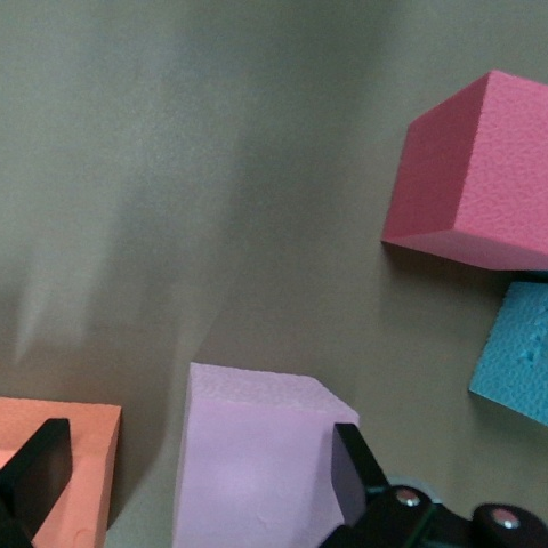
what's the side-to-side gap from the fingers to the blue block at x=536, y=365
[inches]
5.6 inches to the right
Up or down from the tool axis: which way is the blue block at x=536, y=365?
up
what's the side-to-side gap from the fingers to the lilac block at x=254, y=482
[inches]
0.7 inches to the right
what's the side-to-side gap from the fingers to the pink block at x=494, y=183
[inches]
4.1 inches to the right
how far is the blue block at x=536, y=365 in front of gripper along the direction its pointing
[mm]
29 millimetres
